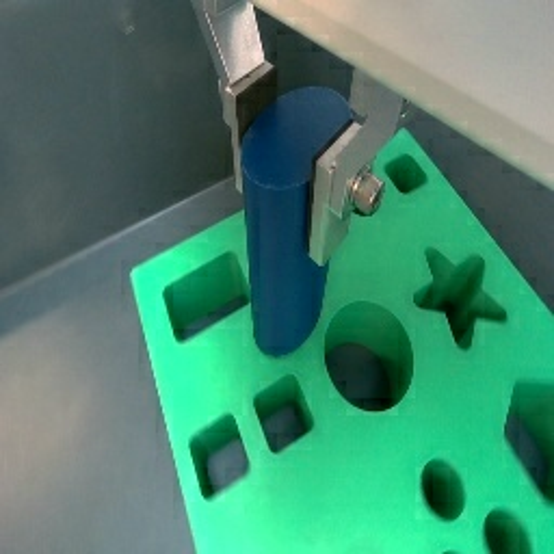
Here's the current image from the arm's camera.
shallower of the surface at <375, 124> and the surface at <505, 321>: The surface at <375, 124>.
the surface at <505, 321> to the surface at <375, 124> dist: 0.174m.
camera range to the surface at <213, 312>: 0.270m.
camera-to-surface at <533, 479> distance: 0.217m.
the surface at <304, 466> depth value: 0.180m.
